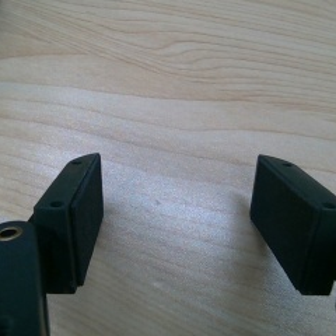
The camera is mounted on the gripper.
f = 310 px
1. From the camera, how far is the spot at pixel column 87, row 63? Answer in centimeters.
14.2
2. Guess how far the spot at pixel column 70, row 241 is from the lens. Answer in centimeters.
6.6
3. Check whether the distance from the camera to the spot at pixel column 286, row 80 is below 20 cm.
Yes
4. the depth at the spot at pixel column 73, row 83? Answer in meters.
0.135
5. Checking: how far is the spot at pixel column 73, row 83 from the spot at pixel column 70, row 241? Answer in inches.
3.6
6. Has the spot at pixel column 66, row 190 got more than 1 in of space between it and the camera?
Yes
